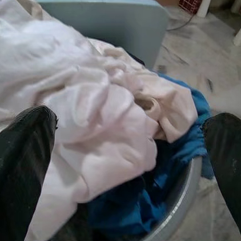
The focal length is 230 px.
how much deeper in the frame is the laundry basket seen at column 176, row 212 than point column 80, row 113
Tell me briefly. -> The laundry basket seen at column 176, row 212 is 6.9 cm farther back.
What's the z-distance of point column 194, row 137 from the camera? Tell me briefly. -> I'd say 27.7 cm.
Depth estimate for point column 135, row 45, please. Tell me briefly. -> Estimated at 46.1 cm.
Has point column 237, row 181 got more than 3.7 cm of space between it and the camera? Yes or no? -> yes
Please report the distance between the lens and point column 166, row 188. Tell me briefly. -> About 27.2 cm.
